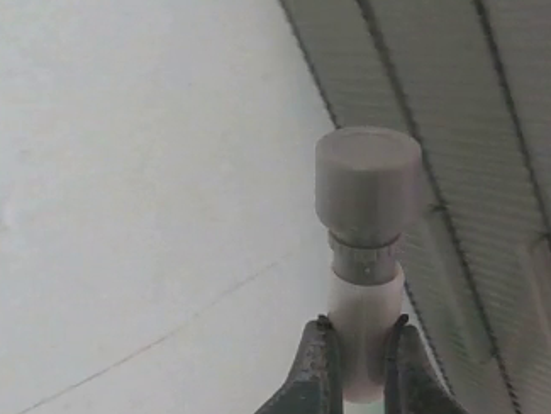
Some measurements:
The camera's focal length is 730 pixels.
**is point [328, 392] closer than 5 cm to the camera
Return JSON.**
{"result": false}

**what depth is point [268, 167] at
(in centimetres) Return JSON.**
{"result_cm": 28.1}

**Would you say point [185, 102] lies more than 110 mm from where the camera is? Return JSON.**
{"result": true}

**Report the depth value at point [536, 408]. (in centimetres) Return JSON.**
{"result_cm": 26.4}

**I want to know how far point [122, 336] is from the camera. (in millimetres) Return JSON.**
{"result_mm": 267}

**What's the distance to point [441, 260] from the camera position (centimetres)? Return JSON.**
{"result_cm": 25.9}

